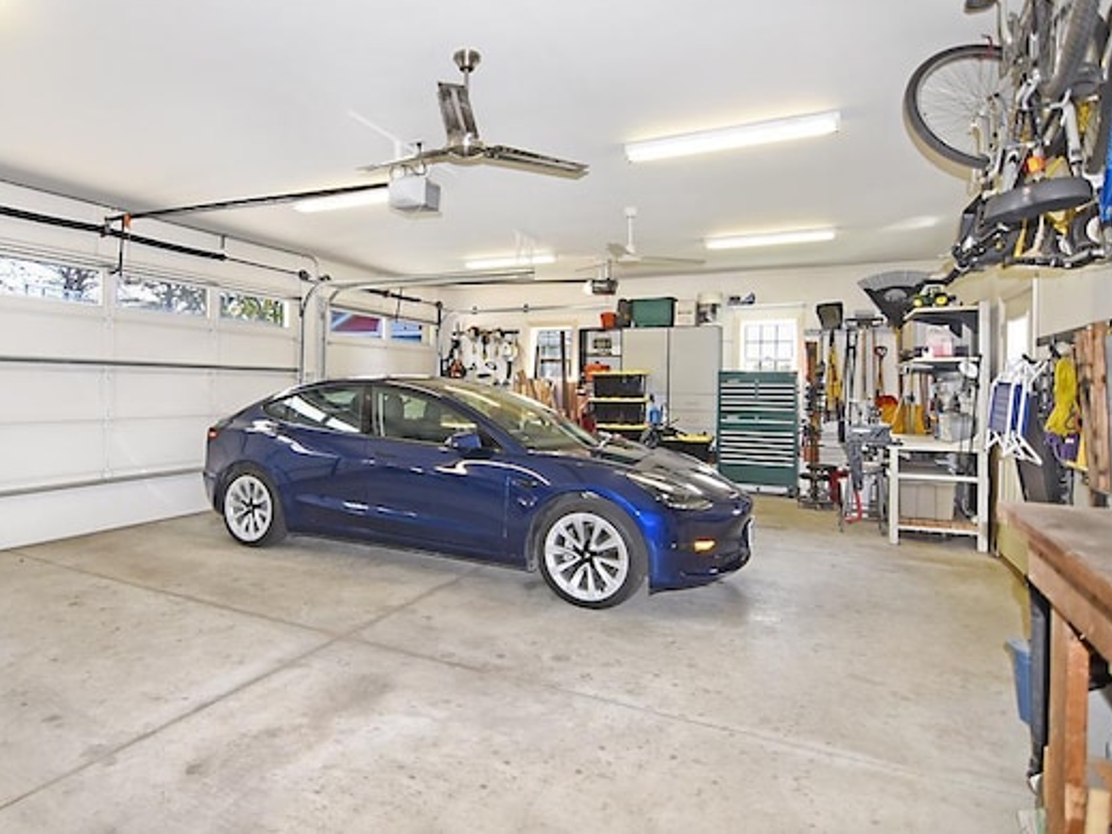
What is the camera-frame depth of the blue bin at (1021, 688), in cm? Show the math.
Opposite edges: (1012, 639), (1029, 725)
Real size parallel to the image plane ≈ 24.4 cm
Size in pixels = √((1029 - 1012)² + (725 - 639)²) = 88 px
Focal length ≈ 680 px
Distance from the camera = focal length · real size / size in pixels = 680 · 24.4 / 88 = 188.5 cm
